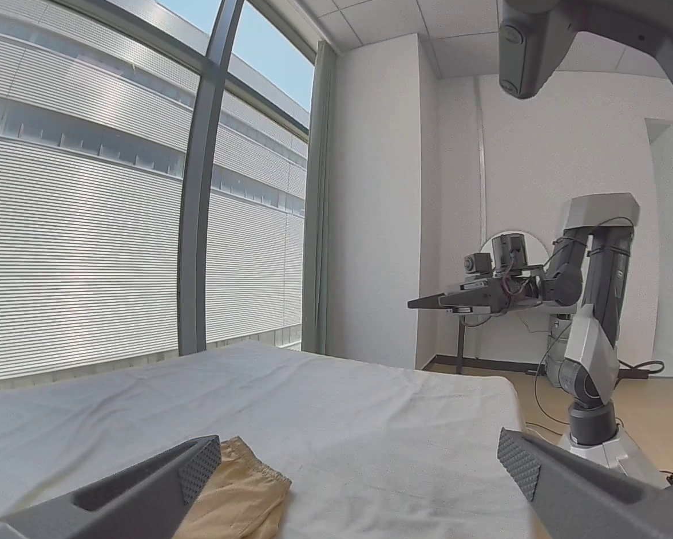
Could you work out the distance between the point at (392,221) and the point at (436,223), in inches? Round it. Just about 22 inches.
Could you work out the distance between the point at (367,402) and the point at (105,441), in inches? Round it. Just about 30 inches.
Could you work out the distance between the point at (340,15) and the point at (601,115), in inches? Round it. Just about 104 inches.
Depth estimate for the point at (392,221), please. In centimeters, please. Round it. Depth: 221 centimeters.
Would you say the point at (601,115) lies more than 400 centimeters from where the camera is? No
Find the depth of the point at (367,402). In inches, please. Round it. Around 36 inches.
